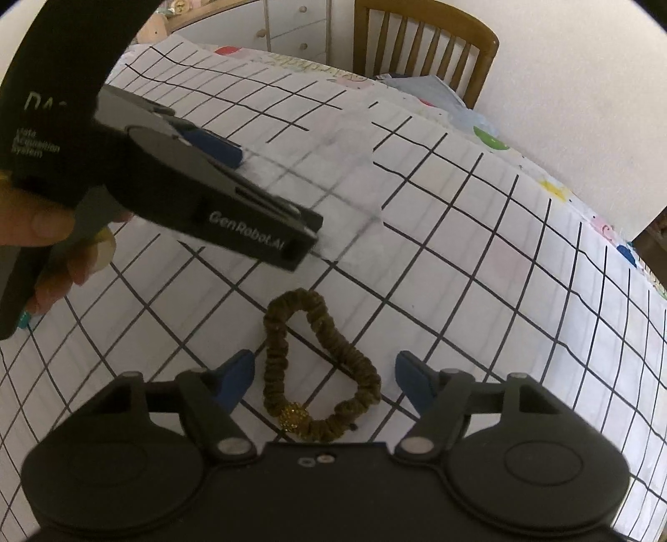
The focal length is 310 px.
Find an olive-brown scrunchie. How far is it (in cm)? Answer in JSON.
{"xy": [295, 418], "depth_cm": 14.1}
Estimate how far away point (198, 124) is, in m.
0.26
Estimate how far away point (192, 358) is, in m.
0.16
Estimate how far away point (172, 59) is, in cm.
33.5
